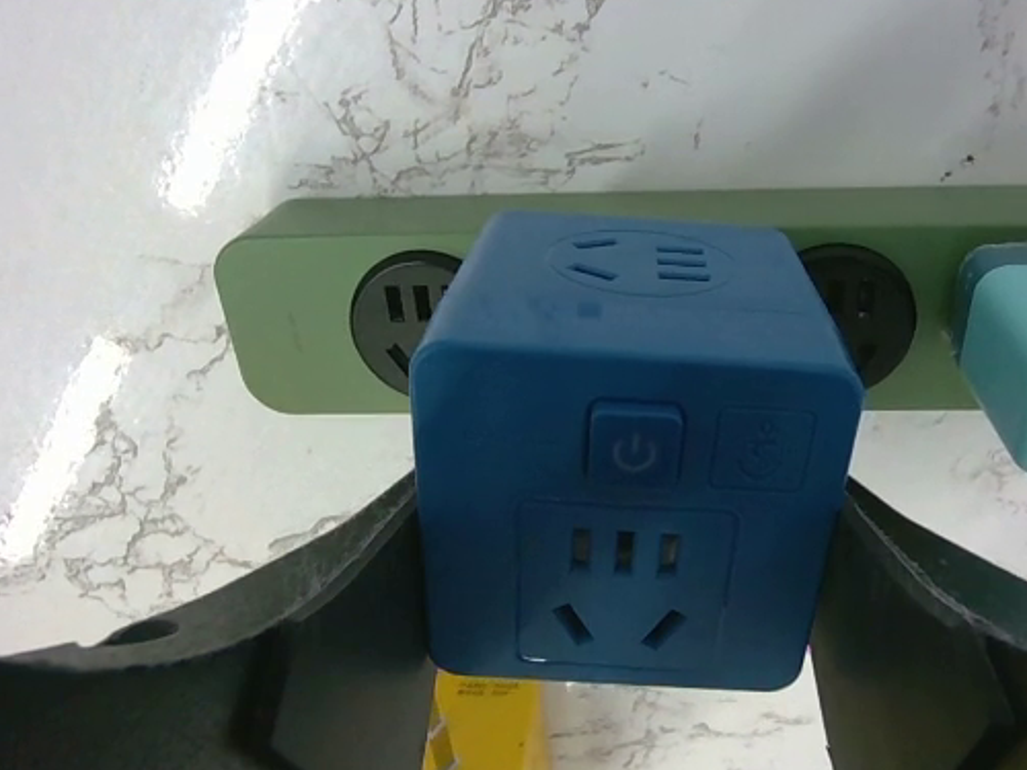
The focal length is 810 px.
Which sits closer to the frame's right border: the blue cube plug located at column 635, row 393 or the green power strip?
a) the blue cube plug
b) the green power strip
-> a
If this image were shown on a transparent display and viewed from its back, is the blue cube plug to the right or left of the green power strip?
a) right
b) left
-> b
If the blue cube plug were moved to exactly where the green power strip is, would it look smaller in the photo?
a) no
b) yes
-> b
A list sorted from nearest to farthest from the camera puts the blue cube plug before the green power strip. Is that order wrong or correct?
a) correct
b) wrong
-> a
